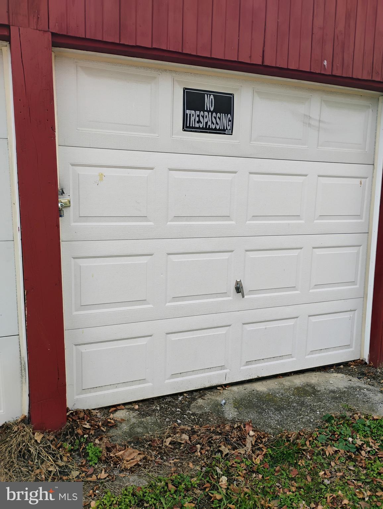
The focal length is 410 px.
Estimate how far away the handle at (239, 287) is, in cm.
287.5
